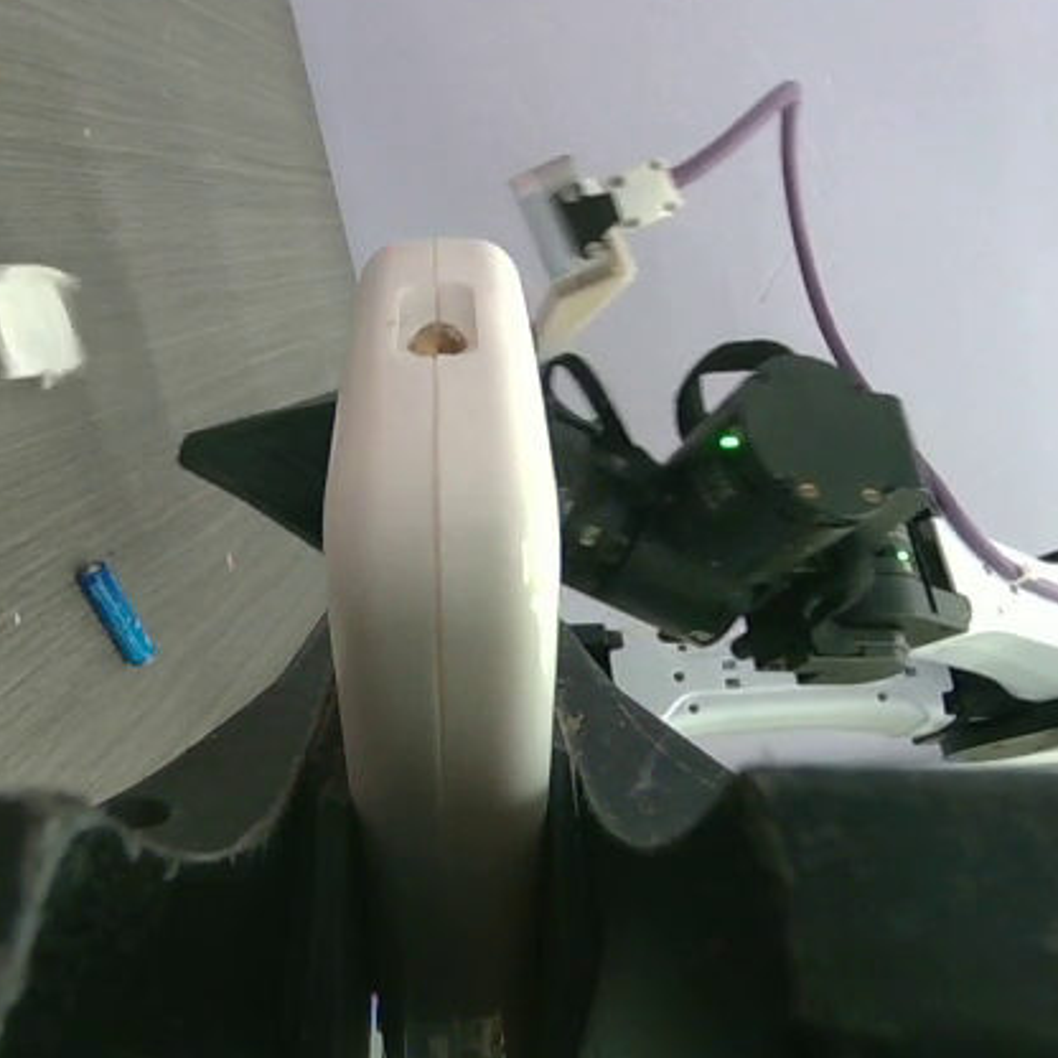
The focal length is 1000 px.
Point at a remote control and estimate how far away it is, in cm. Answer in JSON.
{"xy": [443, 619], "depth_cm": 7.1}
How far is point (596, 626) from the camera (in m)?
0.54
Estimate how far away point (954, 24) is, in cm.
70.8
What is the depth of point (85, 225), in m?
0.39
